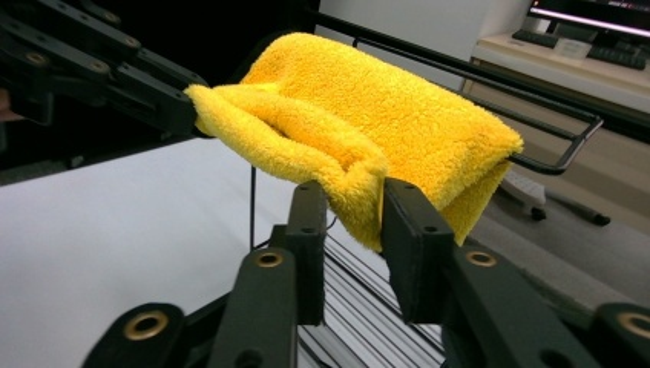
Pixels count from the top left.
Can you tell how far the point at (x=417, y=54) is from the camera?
roughly 106.8 cm

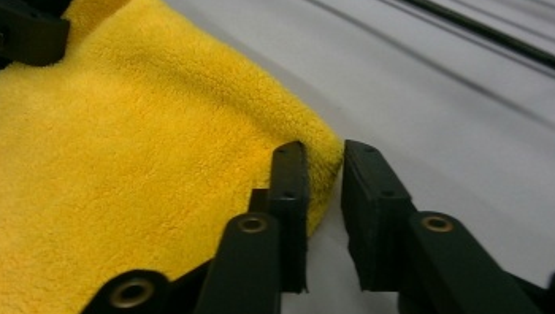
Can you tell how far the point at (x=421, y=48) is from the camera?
roughly 14.3 cm

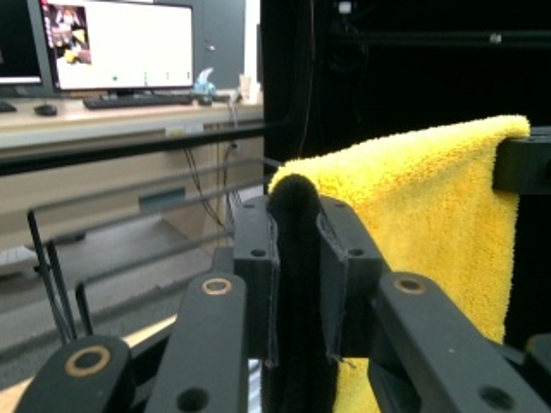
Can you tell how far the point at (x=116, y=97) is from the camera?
roughly 160.5 cm

